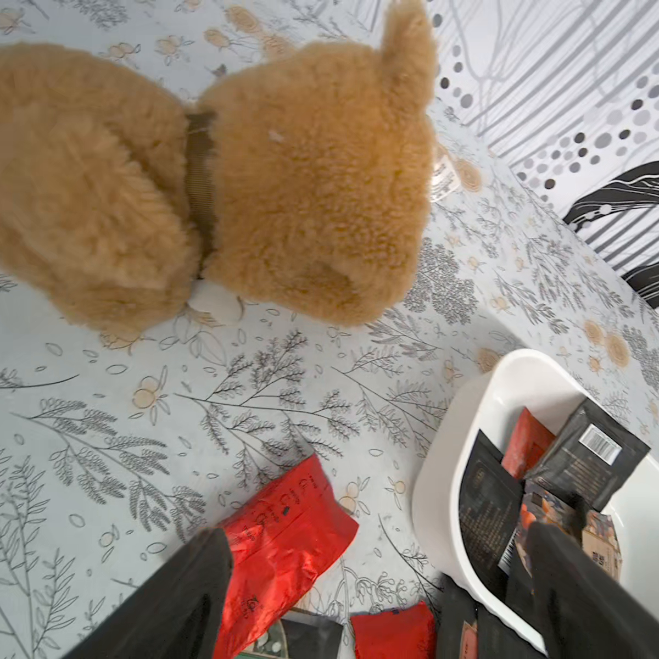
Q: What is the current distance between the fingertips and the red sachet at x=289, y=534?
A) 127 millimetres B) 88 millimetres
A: A
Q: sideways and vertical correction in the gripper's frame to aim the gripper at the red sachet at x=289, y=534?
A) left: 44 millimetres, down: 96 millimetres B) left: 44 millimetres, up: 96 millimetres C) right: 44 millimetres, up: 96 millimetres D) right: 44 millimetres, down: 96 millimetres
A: A
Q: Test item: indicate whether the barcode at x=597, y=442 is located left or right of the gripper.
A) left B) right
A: B
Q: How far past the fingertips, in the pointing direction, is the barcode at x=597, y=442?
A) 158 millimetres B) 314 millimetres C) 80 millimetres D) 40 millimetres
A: A
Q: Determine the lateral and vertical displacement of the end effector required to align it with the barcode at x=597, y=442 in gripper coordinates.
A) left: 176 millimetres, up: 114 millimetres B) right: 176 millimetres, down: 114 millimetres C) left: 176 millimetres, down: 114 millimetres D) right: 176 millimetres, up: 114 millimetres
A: B
